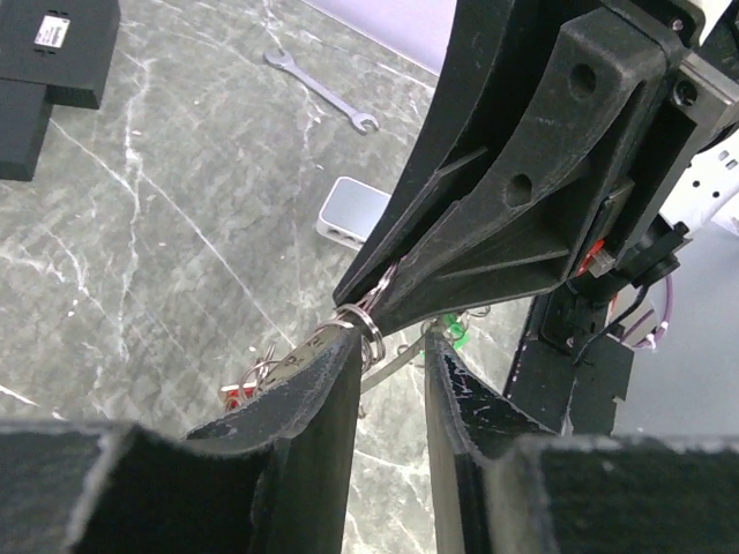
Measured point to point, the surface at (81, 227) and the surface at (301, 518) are 18 in apart.
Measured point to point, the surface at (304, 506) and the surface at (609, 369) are 20 in apart.
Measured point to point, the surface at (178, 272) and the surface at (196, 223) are 2 in apart.
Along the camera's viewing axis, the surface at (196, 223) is 19 in out.
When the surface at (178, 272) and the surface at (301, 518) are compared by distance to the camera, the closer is the surface at (301, 518).
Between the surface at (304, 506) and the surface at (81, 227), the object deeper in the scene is the surface at (81, 227).
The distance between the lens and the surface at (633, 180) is 6 in.
